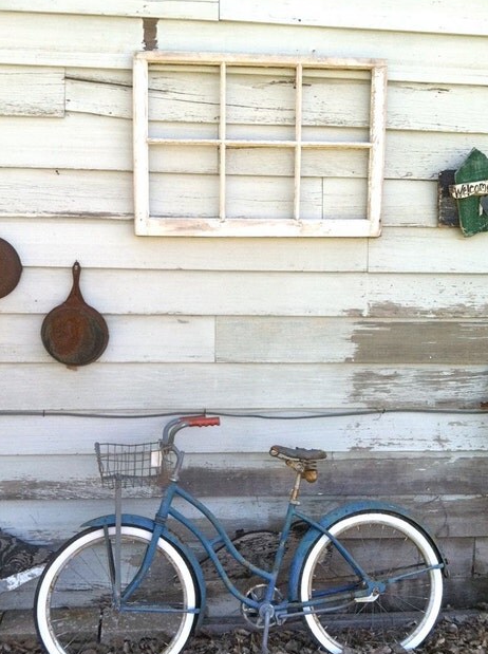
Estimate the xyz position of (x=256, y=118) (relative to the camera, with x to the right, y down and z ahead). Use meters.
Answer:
(0.06, -0.96, 3.36)

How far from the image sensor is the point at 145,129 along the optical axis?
3258mm

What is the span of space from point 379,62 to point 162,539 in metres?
2.36

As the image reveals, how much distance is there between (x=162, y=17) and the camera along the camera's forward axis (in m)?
3.29

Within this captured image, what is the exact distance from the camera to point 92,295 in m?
3.40

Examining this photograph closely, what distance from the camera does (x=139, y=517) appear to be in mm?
3241

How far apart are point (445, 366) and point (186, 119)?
5.66ft

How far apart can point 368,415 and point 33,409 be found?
162 centimetres

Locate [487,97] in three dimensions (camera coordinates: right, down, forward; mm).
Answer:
(1159, -1091, 3477)

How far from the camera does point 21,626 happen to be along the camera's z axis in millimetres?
3429

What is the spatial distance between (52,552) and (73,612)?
337mm

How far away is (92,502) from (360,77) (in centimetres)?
238

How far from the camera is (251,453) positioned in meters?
3.56

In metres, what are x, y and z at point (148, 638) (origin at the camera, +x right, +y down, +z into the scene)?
(-0.45, 1.46, 3.37)

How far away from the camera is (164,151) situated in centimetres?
334

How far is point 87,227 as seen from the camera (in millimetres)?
3360

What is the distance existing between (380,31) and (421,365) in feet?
5.22

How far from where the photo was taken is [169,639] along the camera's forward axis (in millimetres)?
3397
